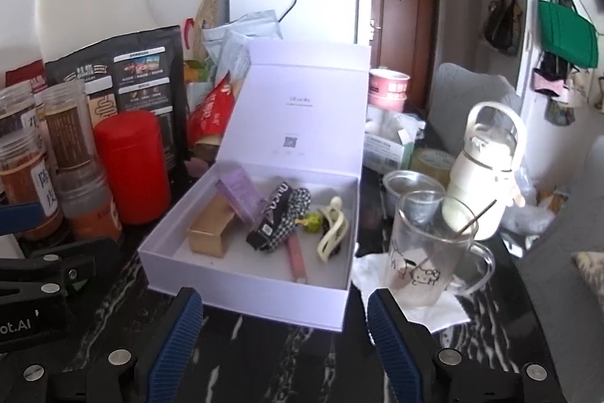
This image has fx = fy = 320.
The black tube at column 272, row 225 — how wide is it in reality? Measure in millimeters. Best guess: 46 millimeters.
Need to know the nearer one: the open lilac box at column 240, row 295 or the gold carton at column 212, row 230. The open lilac box is the nearer one.
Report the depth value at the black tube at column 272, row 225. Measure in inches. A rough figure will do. I'd say 15 inches.
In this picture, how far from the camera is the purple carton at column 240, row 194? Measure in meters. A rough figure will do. The camera is 0.40 meters from the purple carton at column 240, row 194.
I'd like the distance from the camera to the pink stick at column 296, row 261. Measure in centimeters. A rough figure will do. Approximately 36 centimeters.
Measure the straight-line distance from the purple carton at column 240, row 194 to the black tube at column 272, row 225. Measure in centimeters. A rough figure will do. That's roughly 6 centimeters.
